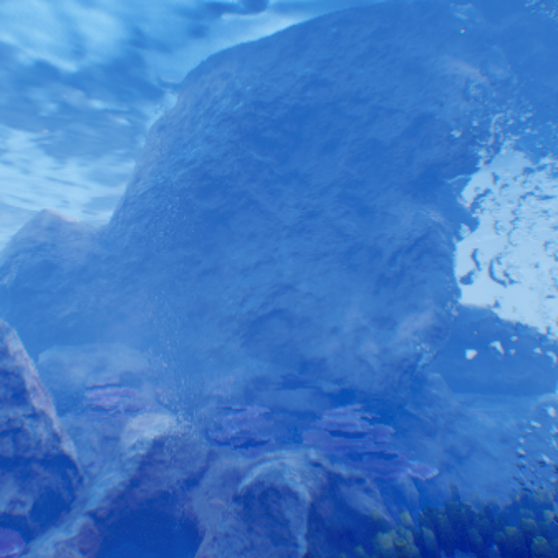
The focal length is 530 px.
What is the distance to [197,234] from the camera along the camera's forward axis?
13473mm

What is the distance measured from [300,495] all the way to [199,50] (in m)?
11.7

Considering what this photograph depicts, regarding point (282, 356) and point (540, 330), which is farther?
point (540, 330)

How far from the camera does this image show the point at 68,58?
540 inches

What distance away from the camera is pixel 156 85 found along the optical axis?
51.7ft

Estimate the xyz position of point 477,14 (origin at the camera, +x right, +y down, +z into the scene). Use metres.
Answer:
(5.01, -6.87, 13.70)

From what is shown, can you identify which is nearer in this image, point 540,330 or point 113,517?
point 113,517

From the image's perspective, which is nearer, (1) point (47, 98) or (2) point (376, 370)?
(2) point (376, 370)

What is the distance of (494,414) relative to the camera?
13142 mm

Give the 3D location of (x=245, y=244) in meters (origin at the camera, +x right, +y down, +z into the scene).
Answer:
(-0.92, -0.94, 13.39)

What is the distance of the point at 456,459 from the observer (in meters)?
12.2

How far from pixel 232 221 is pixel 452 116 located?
5.73 metres

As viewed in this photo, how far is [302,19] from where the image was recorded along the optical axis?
1336 cm

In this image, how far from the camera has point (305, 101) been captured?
1336 centimetres

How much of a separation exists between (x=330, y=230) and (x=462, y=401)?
16.6ft

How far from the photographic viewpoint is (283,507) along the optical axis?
756 cm

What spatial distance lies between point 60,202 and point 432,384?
68.7ft

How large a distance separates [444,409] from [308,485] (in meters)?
5.88

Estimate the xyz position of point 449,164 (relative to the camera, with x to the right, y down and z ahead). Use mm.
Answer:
(3847, -2737, 12732)

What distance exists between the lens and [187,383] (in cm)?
1269

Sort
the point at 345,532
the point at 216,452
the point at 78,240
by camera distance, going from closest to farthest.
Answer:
1. the point at 345,532
2. the point at 216,452
3. the point at 78,240

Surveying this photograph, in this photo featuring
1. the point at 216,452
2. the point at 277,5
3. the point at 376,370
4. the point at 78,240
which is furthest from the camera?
the point at 78,240

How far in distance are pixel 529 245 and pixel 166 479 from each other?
4815 cm
